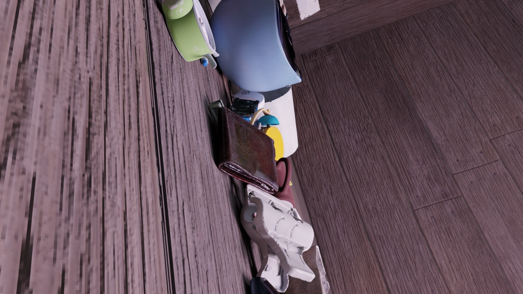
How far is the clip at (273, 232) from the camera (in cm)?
54.3
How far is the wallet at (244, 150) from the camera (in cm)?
55.6
